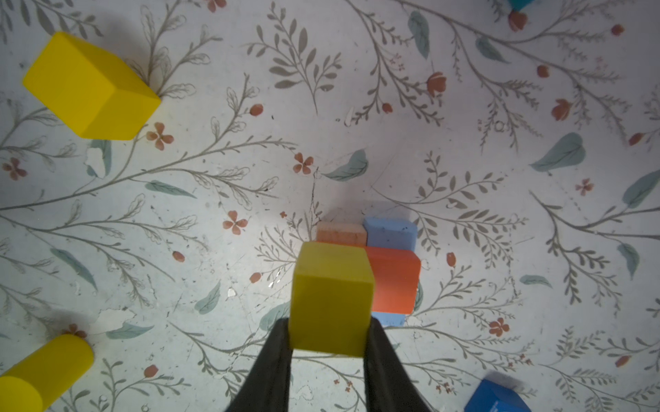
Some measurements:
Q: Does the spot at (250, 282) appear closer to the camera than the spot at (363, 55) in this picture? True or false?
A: false
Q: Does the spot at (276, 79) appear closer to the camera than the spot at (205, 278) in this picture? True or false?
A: true
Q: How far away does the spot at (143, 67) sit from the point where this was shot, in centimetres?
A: 12.7 cm
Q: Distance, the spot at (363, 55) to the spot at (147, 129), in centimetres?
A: 12.9 cm
